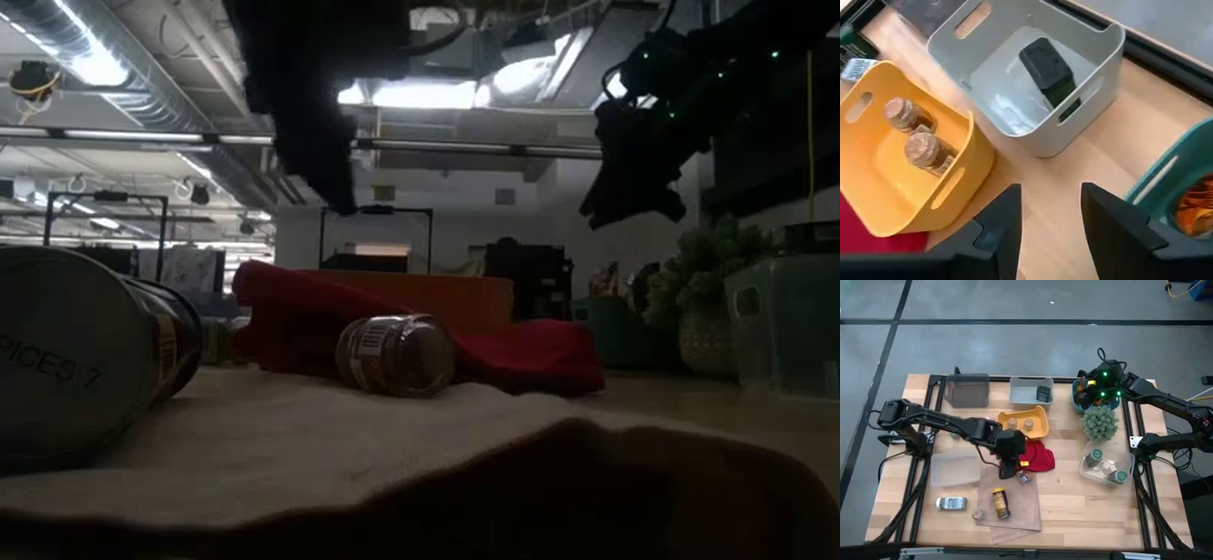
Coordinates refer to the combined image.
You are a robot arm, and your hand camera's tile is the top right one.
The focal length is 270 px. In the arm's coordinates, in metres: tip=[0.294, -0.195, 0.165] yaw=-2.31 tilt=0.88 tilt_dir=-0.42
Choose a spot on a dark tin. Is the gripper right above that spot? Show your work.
Dark tin: pixel (1045, 71)
Where the gripper would land: (1101, 244)
Error right in the picture: about -0.019 m
Error up in the picture: about 0.133 m
Picture right, in the arm's axes = (cos(yaw), sin(yaw)) = (cos(-2.31), sin(-2.31)) = (-0.674, -0.739)
Picture up, in the arm's axes = (-sin(yaw), cos(yaw)) = (0.739, -0.674)
Move = error right * picture right + error up * picture up = -0.019 * (-0.674, -0.739) + 0.133 * (0.739, -0.674) = (0.111, -0.076) m
New position = tip + move = (0.294, -0.195) + (0.111, -0.076) = (0.405, -0.271) m
Length of the move = sqrt(0.111^2 + (-0.076)^2) = 0.135 m
Lined up (within 0.02 m)? 0.135 >= 0.02, so no
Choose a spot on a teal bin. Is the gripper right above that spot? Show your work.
Teal bin: pixel (1176, 180)
Where the gripper would land: (1101, 244)
Error right in the picture: about 0.069 m
Error up in the picture: about 0.046 m
Picture right, in the arm's axes = (cos(yaw), sin(yaw)) = (cos(-2.31), sin(-2.31)) = (-0.674, -0.739)
Picture up, in the arm's axes = (-sin(yaw), cos(yaw)) = (0.739, -0.674)
Move = error right * picture right + error up * picture up = 0.069 * (-0.674, -0.739) + 0.046 * (0.739, -0.674) = (-0.013, -0.082) m
New position = tip + move = (0.294, -0.195) + (-0.013, -0.082) = (0.281, -0.277) m
Length of the move = sqrt((-0.013)^2 + (-0.082)^2) = 0.083 m
Lined up (within 0.02 m)? 0.083 >= 0.02, so no
